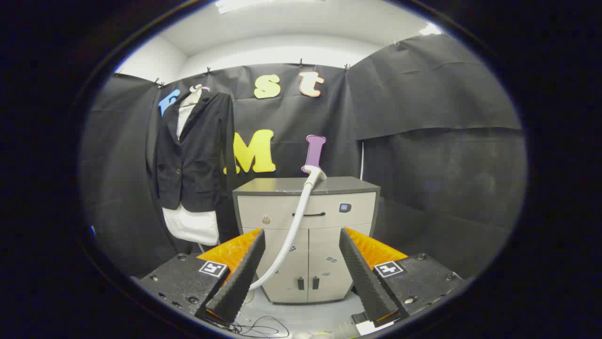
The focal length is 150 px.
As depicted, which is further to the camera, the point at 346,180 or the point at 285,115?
the point at 285,115

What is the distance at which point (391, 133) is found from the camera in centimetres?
71.8

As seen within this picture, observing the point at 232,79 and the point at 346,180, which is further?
the point at 232,79

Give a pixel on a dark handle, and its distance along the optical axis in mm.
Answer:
(308,214), 522 mm

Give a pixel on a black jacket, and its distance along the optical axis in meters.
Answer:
(195, 150), 0.524 meters

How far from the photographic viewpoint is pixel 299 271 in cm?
54.7

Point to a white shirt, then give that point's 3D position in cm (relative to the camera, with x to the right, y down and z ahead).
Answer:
(192, 225), at (-50.5, 27.6, 49.3)

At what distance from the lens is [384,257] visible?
8.2 centimetres

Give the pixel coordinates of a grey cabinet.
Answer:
[332, 184]

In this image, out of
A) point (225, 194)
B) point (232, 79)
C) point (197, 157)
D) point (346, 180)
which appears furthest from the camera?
point (232, 79)

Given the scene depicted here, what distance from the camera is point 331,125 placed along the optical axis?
3.450 ft

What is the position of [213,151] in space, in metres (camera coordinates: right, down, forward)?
(-0.390, -0.098, 0.556)

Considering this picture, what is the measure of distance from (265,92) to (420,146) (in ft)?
3.47

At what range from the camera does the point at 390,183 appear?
0.79m

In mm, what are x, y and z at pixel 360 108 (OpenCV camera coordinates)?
(385, -512, 931)

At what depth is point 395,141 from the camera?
0.73m

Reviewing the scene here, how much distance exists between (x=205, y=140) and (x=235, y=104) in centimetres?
55.1

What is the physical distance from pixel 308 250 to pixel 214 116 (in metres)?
0.78

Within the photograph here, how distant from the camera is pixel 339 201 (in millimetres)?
524

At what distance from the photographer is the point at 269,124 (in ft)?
3.22

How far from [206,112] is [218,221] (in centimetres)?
61.8
